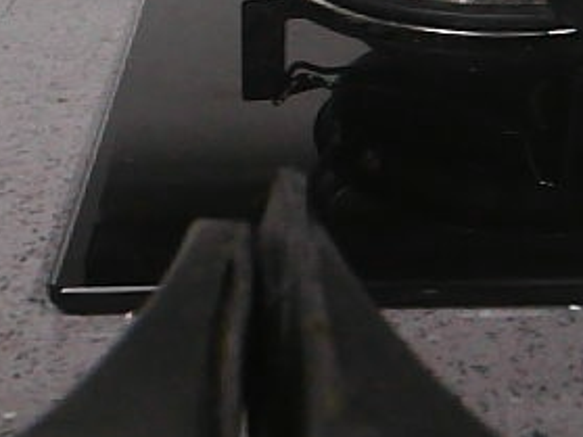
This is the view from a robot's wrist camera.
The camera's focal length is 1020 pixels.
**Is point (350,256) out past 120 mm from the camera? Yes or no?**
yes

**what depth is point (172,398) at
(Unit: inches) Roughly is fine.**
I'd estimate 3 in.

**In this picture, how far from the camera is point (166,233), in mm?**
The camera is 279 mm from point (166,233).

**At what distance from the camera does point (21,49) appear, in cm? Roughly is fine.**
The camera is 39 cm from point (21,49).

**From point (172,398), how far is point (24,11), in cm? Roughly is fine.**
Around 38 cm.

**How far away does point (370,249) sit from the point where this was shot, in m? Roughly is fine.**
About 0.27 m.

